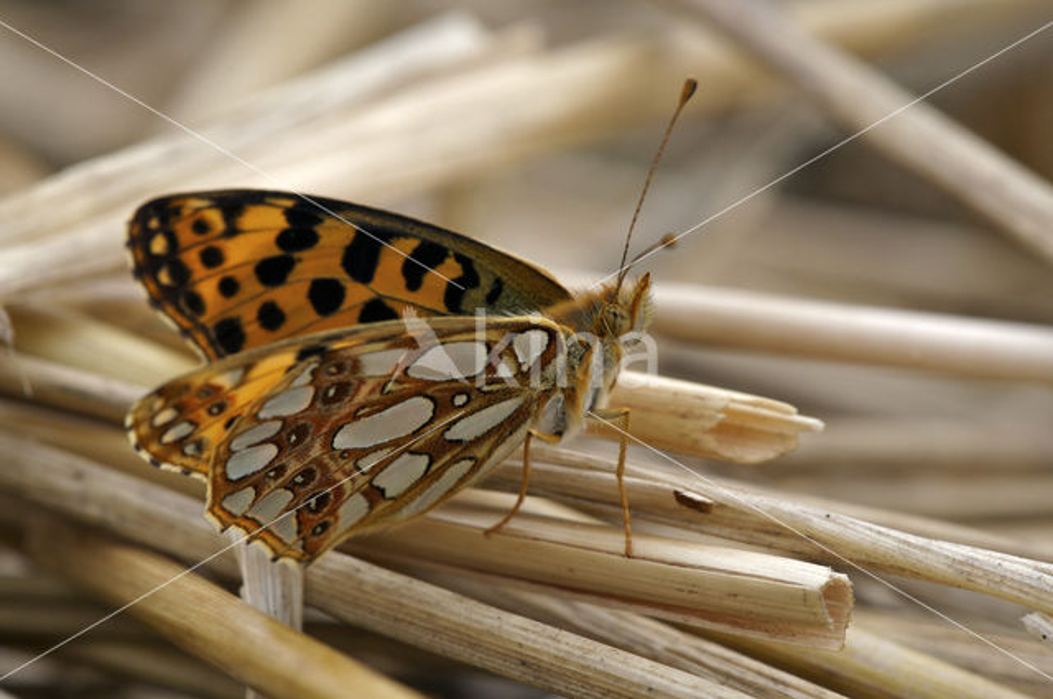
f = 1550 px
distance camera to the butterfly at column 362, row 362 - 76 mm
